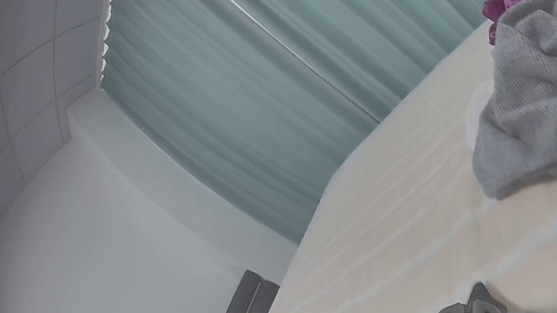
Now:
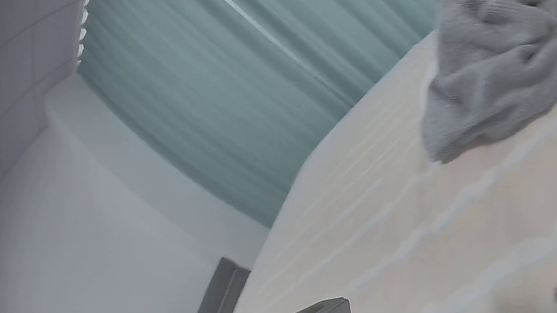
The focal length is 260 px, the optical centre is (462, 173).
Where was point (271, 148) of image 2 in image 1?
[296, 162]
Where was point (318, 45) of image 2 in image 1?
[342, 61]
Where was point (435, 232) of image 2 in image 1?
[501, 276]
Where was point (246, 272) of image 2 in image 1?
[273, 286]
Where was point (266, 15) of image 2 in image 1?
[289, 31]
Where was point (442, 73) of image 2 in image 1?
[499, 106]
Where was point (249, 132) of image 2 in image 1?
[274, 146]
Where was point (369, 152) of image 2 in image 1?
[407, 176]
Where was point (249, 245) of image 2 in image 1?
[276, 259]
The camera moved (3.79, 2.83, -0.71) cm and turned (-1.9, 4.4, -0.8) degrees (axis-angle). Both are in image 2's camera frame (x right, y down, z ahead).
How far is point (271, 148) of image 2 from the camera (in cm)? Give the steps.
In image 1: (296, 162)
Lens distortion: too large to triangulate
Depth by eye ~ 166.9 cm
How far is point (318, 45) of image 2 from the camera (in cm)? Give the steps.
In image 1: (342, 61)
Lens distortion: too large to triangulate
Depth by eye ~ 125.6 cm
